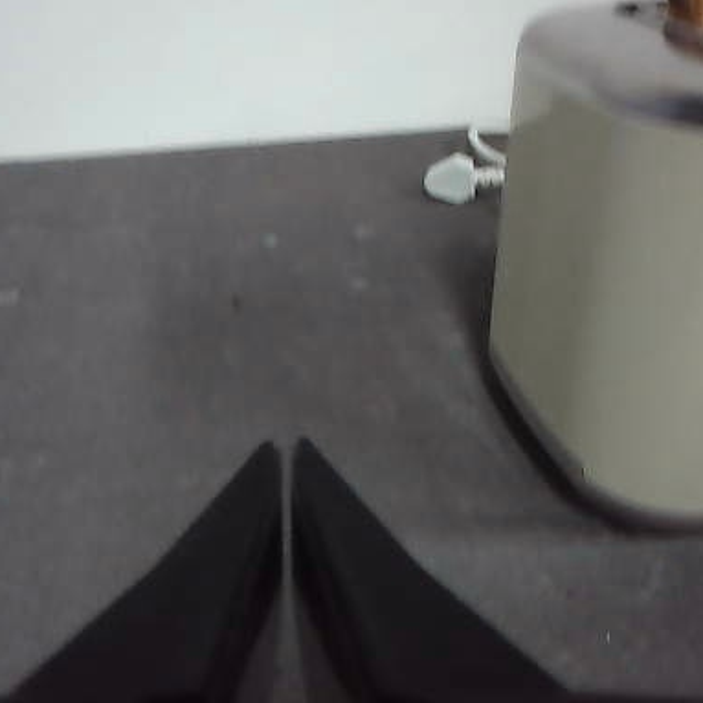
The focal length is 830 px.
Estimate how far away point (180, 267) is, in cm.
55.6
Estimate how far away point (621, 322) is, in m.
0.294
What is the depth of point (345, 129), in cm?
77.6
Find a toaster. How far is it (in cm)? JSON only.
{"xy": [674, 316], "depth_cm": 27.8}
